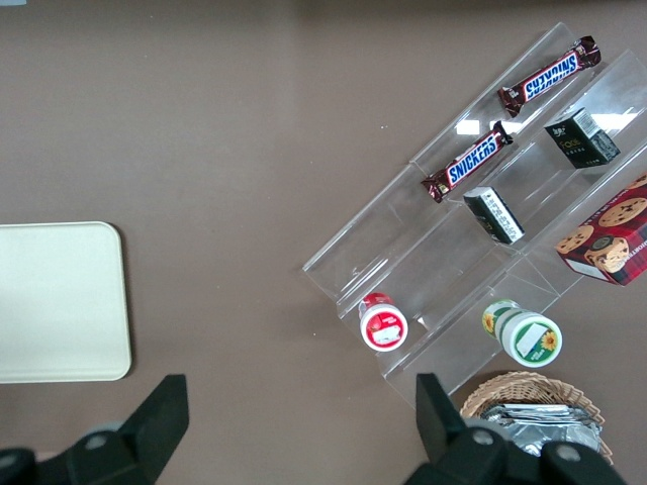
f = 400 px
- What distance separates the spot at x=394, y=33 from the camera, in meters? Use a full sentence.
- Seen from the camera, the spot at x=394, y=33 lies at a depth of 0.580 m.
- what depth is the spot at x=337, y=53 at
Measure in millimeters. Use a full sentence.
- Measured from the camera, the spot at x=337, y=53 is 582 mm away.
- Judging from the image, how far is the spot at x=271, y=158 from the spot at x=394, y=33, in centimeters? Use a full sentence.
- The spot at x=271, y=158 and the spot at x=394, y=33 are 25.2 cm apart.
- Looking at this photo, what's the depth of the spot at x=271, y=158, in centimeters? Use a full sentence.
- In camera coordinates, the spot at x=271, y=158 has a depth of 59.9 cm.
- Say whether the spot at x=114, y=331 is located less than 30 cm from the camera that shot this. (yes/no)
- no
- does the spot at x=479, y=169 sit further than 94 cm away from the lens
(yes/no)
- no
